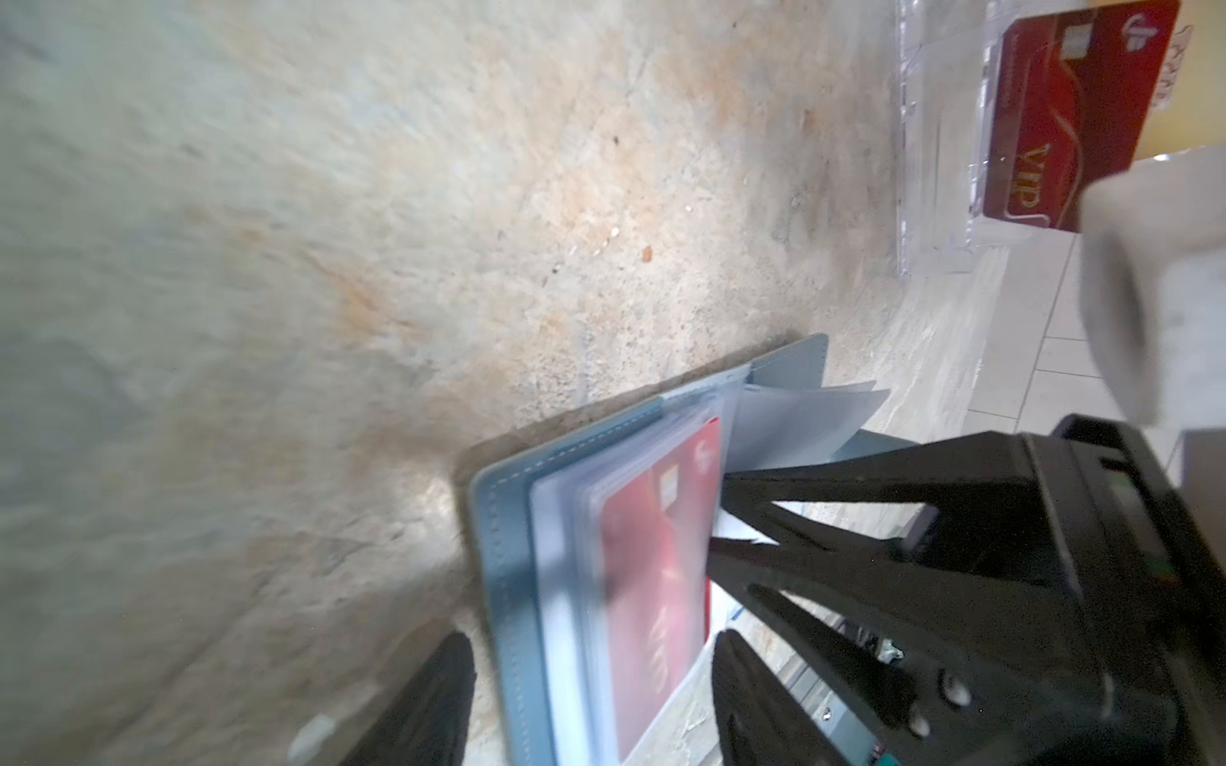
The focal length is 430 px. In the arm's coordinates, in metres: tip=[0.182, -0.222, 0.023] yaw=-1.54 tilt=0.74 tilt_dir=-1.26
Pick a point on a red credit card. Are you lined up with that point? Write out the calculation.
Red credit card: at (658, 514)
Going straight down, the gripper lands at: (558, 628)
Error right in the image ≈ 0.031 m
Error up in the image ≈ 0.018 m
Image right, in the arm's axes = (cos(yaw), sin(yaw)) = (cos(-1.54), sin(-1.54)) = (0.031, -1.000)
Image up, in the arm's axes = (-sin(yaw), cos(yaw)) = (1.000, 0.031)
Move = error right × image right + error up × image up = 0.031 × (0.031, -1.000) + 0.018 × (1.000, 0.031) = (0.019, -0.030) m
Target = tip + move = (0.182, -0.222) + (0.019, -0.030) = (0.201, -0.252) m
Length of the move = √(0.019² + (-0.030)²) = 0.036 m
Lined up (within 0.02 m)? 0.036 ≥ 0.02, so no
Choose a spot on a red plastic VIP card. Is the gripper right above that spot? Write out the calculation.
Red plastic VIP card: at (1079, 59)
Going straight down, the gripper lands at: (558, 628)
Error right in the image ≈ 0.229 m
Error up in the image ≈ 0.153 m
Image right, in the arm's axes = (cos(yaw), sin(yaw)) = (cos(-1.54), sin(-1.54)) = (0.031, -1.000)
Image up, in the arm's axes = (-sin(yaw), cos(yaw)) = (1.000, 0.031)
Move = error right × image right + error up × image up = 0.229 × (0.031, -1.000) + 0.153 × (1.000, 0.031) = (0.160, -0.224) m
Target = tip + move = (0.182, -0.222) + (0.160, -0.224) = (0.342, -0.446) m
Length of the move = √(0.160² + (-0.224)²) = 0.275 m
Lined up (within 0.02 m)? 0.275 ≥ 0.02, so no
